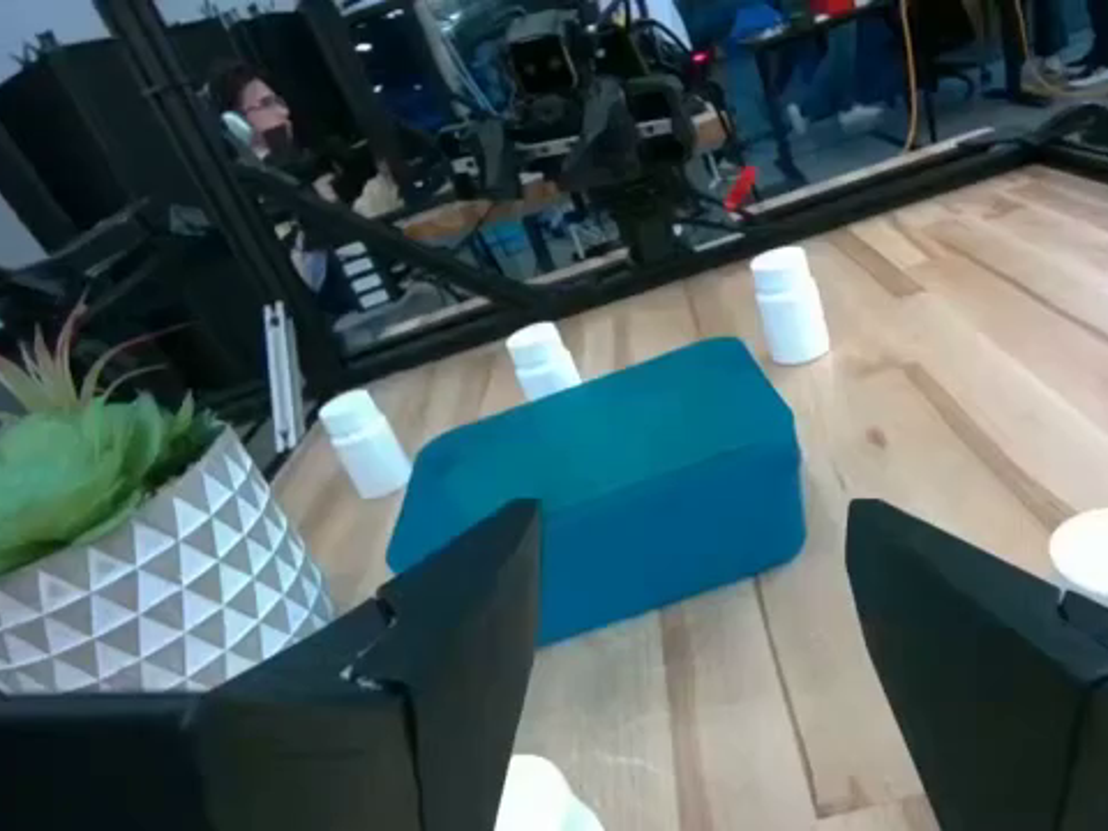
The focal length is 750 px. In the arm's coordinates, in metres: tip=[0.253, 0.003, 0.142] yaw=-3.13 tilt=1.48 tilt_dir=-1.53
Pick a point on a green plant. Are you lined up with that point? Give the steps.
Green plant: pixel (77, 460)
Where the gripper would land if lowered vertically: below the picture
Offset right in the picture ≈ -0.250 m
Offset up in the picture ≈ 0.169 m
Picture right, in the arm's axes = (cos(yaw), sin(yaw)) = (cos(-3.13), sin(-3.13)) = (-1.000, -0.012)
Picture up, in the arm's axes = (-sin(yaw), cos(yaw)) = (0.012, -1.000)
Move = offset right · picture right + offset up · picture up = -0.250 · (-1.000, -0.012) + 0.169 · (0.012, -1.000) = (0.252, -0.166) m
New position = tip + move = (0.253, 0.003) + (0.252, -0.166) = (0.505, -0.163) m
Length of the move = √(0.252² + (-0.166)²) = 0.302 m
Lined up (within 0.02 m)? 0.302 ≥ 0.02, so no
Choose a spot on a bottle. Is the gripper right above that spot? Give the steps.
Bottle: pixel (363, 442)
Where the gripper would land if lowered vertically: below the picture
Offset right in the picture ≈ -0.248 m
Offset up in the picture ≈ 0.360 m
Picture right, in the arm's axes = (cos(yaw), sin(yaw)) = (cos(-3.13), sin(-3.13)) = (-1.000, -0.012)
Picture up, in the arm's axes = (-sin(yaw), cos(yaw)) = (0.012, -1.000)
Move = offset right · picture right + offset up · picture up = -0.248 · (-1.000, -0.012) + 0.360 · (0.012, -1.000) = (0.252, -0.357) m
New position = tip + move = (0.253, 0.003) + (0.252, -0.357) = (0.505, -0.354) m
Length of the move = √(0.252² + (-0.357)²) = 0.437 m
Lined up (within 0.02 m)? 0.437 ≥ 0.02, so no
